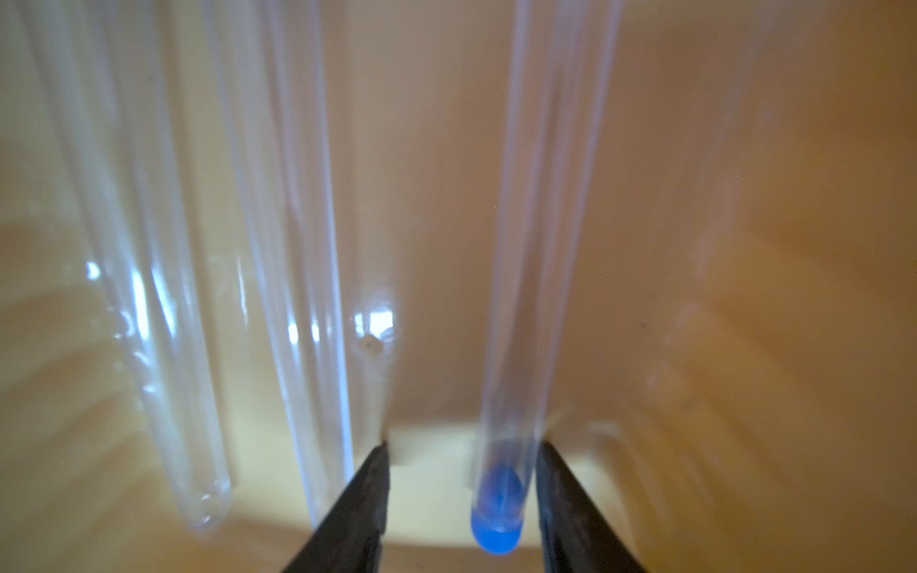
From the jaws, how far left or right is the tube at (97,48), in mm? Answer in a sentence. Laterally, the tube at (97,48) lies away from the gripper tips by 68mm to the left.
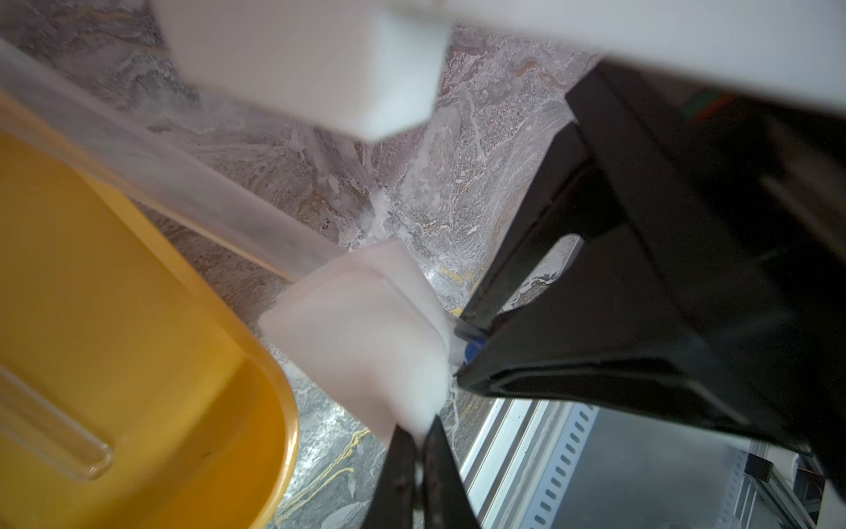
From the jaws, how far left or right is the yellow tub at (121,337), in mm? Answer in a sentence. Laterally, the yellow tub at (121,337) lies away from the gripper tips by 148mm to the left.
